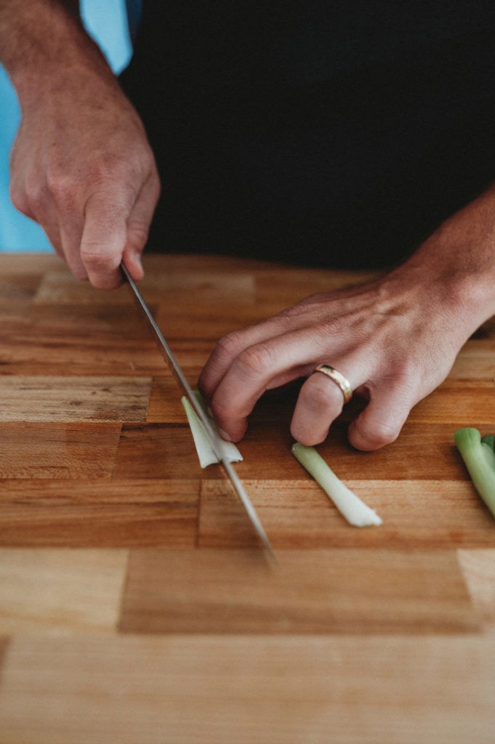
The depth of the green onion near <335, 488> is 0.431 m.
The depth of the surface at <294, 139> exceeds that of the surface at <430, 479> by 0.166 m.
The knife near <201, 413> sits 0.444 m from the camera.
From the lens, the surface at <3, 542> is about 0.410 m away.
Between the knife near <201, 413> and the green onion near <335, 488>, the distance is 0.084 m.
Relative to the camera, the surface at <370, 608> sits at a depth of 0.382 m.
